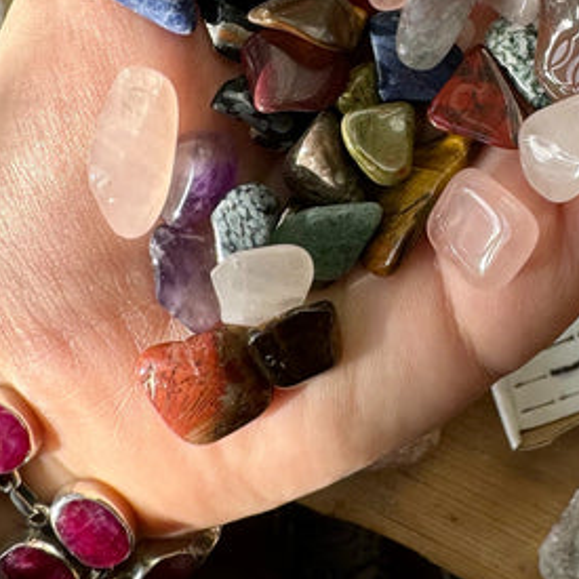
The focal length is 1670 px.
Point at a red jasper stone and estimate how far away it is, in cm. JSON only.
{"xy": [205, 384], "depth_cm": 25.3}
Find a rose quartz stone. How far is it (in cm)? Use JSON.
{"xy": [133, 150], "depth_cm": 26.5}
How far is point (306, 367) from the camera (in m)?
0.256
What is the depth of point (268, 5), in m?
0.269
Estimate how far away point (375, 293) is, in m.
0.266
